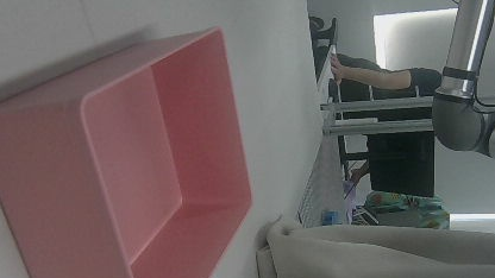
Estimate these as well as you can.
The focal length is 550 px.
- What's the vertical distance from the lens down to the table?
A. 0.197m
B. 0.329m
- B
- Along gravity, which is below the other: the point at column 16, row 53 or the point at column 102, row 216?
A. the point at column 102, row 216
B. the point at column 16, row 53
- B
